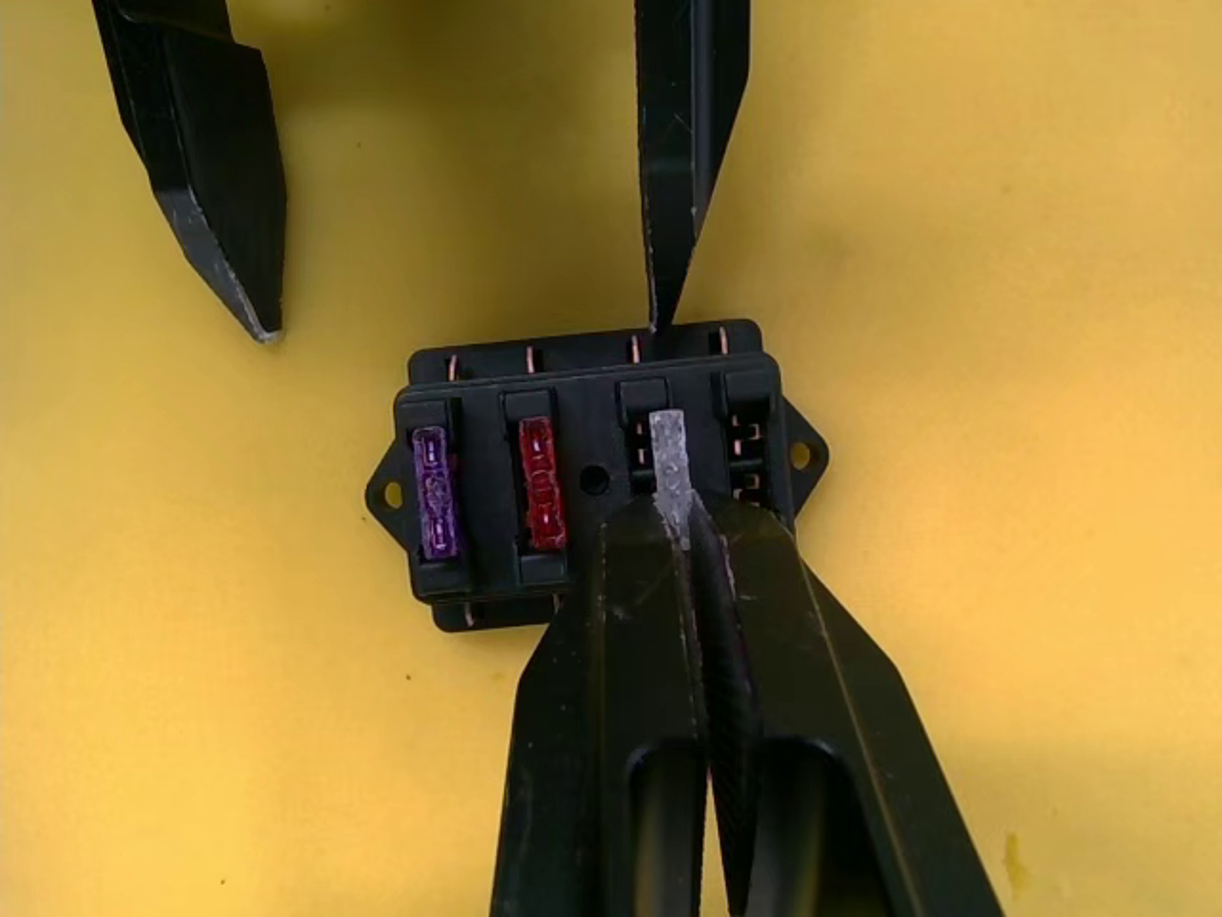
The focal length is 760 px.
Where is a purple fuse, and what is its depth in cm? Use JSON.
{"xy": [440, 520], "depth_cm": 11.8}
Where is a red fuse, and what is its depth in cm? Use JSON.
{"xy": [545, 505], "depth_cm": 12.0}
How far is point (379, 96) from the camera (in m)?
0.143
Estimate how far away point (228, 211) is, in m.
0.125
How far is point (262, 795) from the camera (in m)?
0.140
